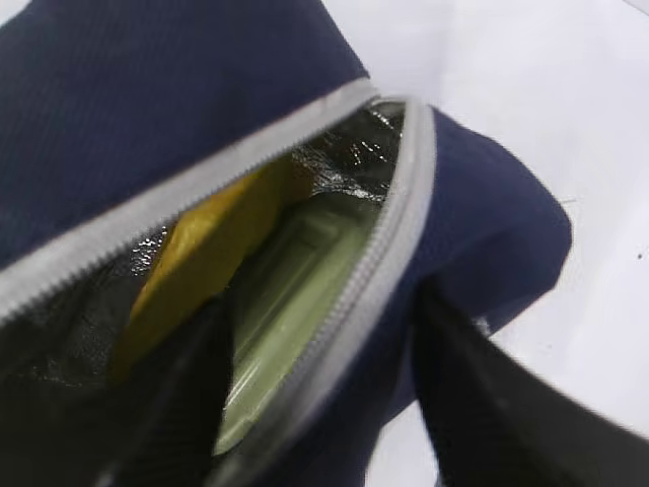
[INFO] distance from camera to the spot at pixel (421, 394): 115 mm
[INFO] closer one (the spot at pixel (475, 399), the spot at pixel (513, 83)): the spot at pixel (475, 399)
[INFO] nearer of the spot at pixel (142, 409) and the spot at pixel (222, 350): the spot at pixel (142, 409)
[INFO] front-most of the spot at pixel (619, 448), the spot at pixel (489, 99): the spot at pixel (619, 448)
